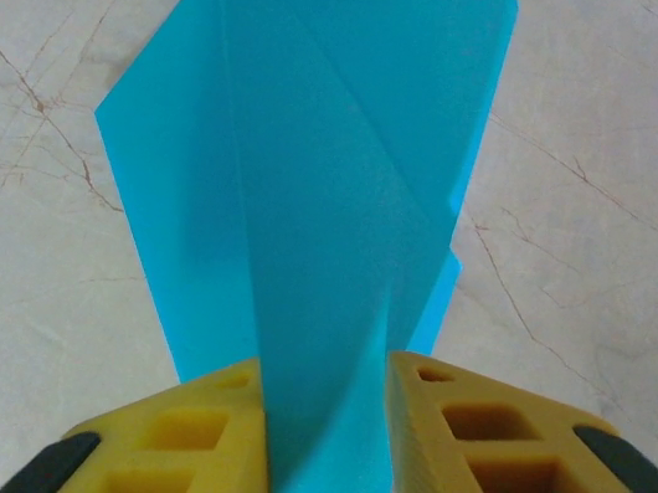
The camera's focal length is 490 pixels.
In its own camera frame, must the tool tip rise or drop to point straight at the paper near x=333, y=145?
up

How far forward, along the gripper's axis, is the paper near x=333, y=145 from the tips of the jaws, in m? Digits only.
0.014

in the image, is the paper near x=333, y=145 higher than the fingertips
yes

